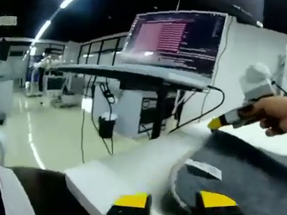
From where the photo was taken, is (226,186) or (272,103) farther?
(272,103)

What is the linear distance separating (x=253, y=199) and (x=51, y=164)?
1.793 metres

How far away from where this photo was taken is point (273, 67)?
1863mm

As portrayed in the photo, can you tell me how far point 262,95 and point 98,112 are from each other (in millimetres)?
2449

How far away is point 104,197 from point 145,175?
6.0 cm

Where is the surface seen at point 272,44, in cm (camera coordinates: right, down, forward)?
(230.6, -132.7, 184.0)

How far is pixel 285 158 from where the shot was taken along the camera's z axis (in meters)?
0.215

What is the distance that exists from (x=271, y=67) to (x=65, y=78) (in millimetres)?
5207

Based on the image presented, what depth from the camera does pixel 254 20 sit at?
1.156ft

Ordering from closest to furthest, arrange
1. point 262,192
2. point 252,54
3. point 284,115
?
point 262,192 → point 284,115 → point 252,54

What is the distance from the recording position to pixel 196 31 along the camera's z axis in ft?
1.253

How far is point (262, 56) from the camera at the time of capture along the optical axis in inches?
78.26

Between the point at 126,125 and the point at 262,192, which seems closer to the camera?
the point at 262,192

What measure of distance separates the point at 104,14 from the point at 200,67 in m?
4.216

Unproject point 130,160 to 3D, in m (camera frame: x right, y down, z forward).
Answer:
(-0.020, 0.072, 0.193)

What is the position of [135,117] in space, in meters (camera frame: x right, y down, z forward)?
(-0.110, 0.141, 2.105)

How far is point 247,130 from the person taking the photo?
0.509m

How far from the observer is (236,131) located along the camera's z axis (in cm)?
45.5

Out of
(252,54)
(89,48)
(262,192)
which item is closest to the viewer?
(262,192)

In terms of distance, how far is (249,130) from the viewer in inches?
20.24

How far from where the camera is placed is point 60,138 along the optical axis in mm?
2021

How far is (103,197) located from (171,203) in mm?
65

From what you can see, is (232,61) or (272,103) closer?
(272,103)
